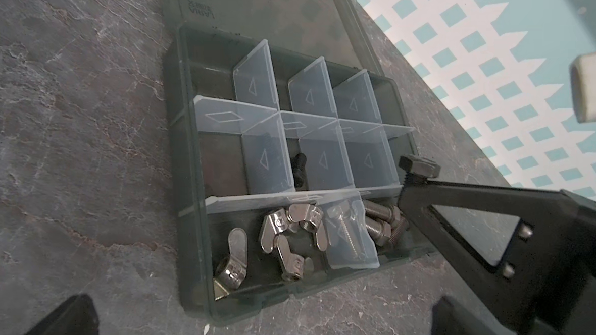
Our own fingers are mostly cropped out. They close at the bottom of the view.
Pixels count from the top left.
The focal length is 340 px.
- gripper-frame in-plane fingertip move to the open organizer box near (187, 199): left 5 cm, down 5 cm
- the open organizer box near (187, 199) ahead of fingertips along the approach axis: 12 cm
